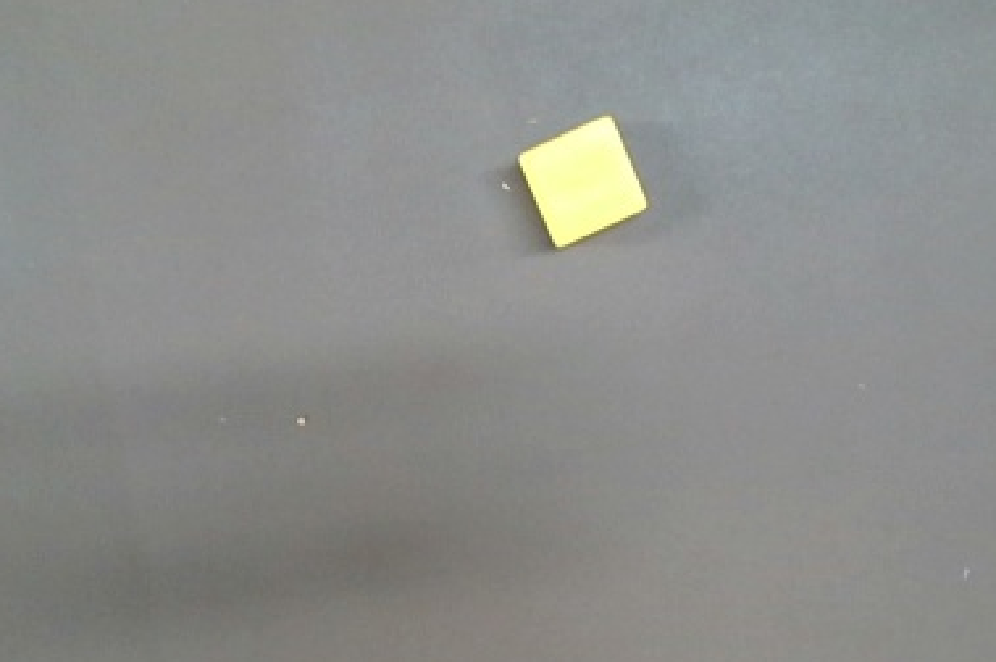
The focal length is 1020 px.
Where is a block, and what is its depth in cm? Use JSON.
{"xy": [582, 177], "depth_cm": 49.5}
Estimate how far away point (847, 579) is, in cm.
58.9
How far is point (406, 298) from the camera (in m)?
0.56
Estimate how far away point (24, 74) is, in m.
0.53
